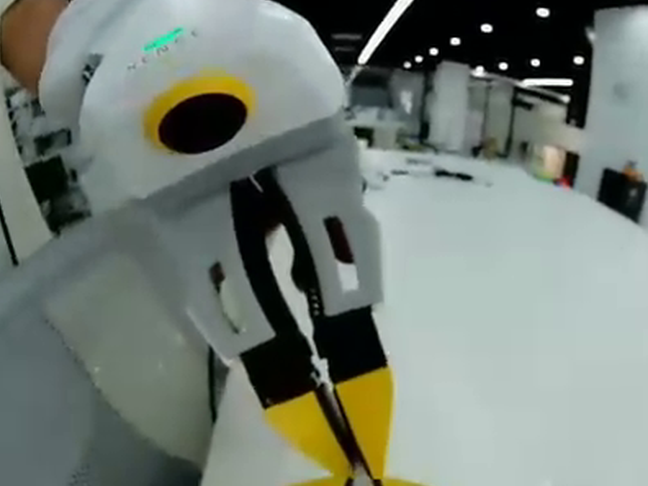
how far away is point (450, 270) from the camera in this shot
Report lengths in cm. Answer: 46.1 cm
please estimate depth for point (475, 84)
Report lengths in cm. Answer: 439.2 cm
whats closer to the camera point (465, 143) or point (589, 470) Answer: Point (589, 470)
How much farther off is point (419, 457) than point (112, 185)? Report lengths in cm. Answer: 11.4 cm
